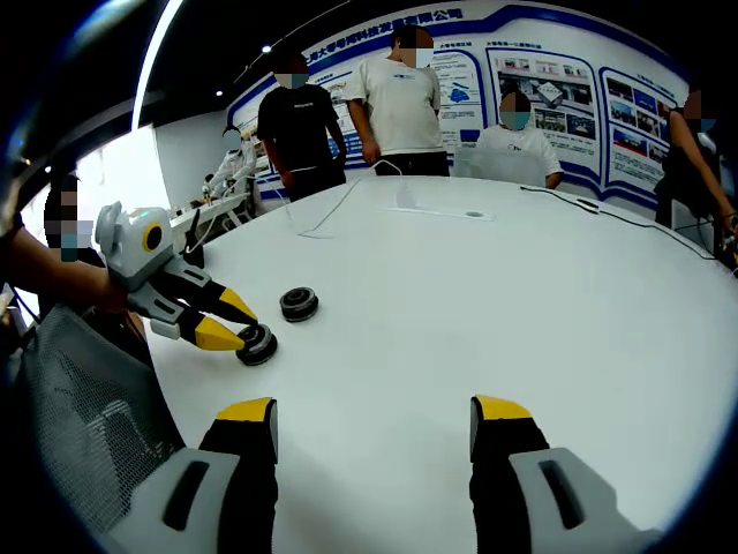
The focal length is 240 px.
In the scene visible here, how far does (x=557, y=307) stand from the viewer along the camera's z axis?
0.210 metres

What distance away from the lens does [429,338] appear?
208 mm

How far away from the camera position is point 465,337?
0.666ft

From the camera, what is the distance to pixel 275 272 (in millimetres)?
366

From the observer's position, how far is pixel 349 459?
12.4 centimetres

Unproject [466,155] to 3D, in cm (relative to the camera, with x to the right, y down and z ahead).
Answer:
(42.1, -59.5, 94.2)

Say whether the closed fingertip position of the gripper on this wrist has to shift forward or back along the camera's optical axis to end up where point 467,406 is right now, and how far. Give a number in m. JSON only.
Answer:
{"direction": "forward", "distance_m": 0.020}

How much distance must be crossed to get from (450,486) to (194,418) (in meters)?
0.205

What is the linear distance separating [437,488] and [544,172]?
115.5cm

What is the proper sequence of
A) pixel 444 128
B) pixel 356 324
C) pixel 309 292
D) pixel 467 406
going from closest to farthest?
1. pixel 467 406
2. pixel 356 324
3. pixel 309 292
4. pixel 444 128

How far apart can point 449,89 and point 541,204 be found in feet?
5.744

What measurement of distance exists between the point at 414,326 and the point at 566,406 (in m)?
0.155

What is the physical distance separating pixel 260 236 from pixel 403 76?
1098 mm

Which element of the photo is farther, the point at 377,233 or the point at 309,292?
the point at 377,233

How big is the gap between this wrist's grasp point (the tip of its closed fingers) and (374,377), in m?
0.056

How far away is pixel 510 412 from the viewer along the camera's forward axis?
0.083m

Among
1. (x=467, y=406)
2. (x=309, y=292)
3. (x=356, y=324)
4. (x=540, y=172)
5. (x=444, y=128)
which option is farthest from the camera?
(x=444, y=128)

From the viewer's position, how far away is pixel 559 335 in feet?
0.586

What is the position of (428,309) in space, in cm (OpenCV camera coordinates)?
(5.5, 2.4, 24.3)

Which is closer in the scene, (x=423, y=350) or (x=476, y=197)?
(x=423, y=350)

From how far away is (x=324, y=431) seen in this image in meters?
0.144

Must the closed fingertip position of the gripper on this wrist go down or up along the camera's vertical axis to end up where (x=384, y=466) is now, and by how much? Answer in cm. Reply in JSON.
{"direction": "down", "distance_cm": 4.7}

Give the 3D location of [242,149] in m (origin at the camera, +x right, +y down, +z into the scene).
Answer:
(-1.238, -1.290, 1.805)

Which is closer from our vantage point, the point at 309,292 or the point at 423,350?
the point at 423,350

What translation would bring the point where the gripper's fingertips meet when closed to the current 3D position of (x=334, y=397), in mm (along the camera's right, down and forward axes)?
(-33, 22, 42)

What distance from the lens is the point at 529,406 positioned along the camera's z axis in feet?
0.432

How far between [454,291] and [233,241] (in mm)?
575
